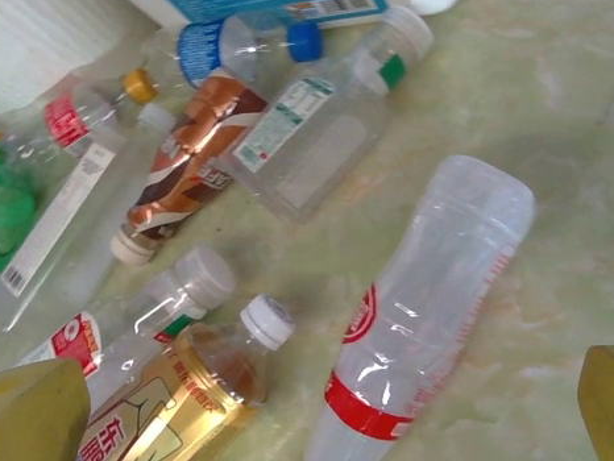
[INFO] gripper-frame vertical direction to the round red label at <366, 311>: down
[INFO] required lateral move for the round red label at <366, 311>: right
